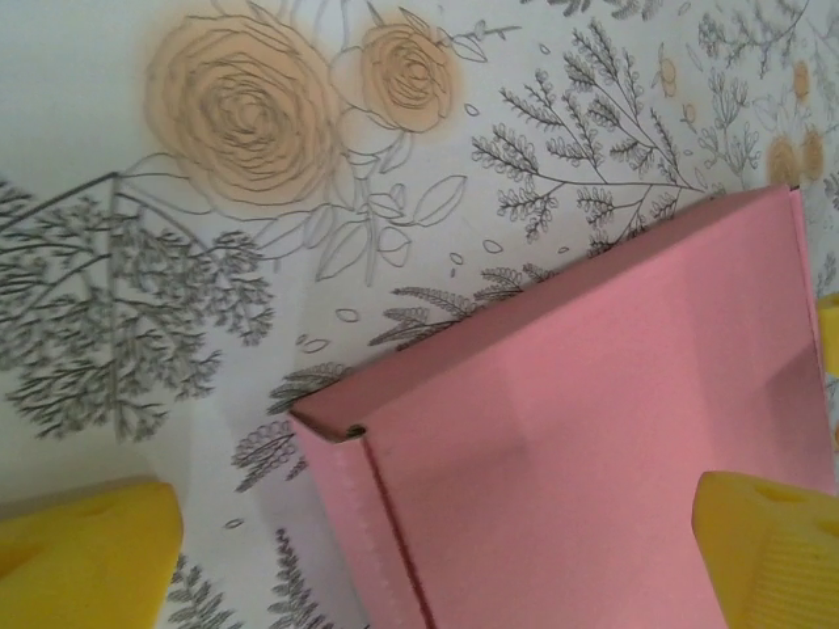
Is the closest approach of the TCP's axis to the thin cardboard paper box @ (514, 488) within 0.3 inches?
no
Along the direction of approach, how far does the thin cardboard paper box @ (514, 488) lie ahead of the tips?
13 millimeters
